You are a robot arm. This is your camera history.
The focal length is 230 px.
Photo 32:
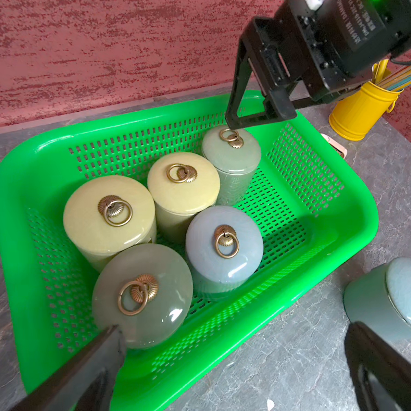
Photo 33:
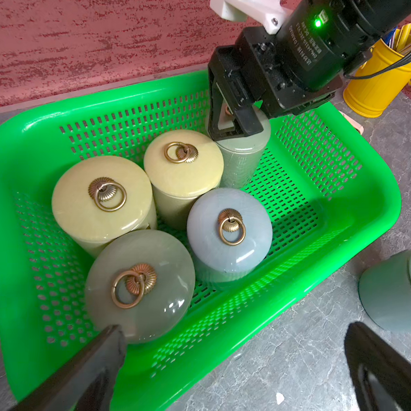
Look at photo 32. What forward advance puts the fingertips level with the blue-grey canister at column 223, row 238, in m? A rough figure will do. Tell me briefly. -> Close to 0.13 m.
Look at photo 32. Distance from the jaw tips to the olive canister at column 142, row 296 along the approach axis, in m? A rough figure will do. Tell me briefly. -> That'd be 0.07 m.
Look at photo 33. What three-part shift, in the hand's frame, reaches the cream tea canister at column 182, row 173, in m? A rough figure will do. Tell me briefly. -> The fingertips need to go 0.05 m left, 0.01 m up and 0.15 m forward.
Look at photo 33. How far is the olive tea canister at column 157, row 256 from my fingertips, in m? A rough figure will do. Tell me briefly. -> Close to 0.11 m.
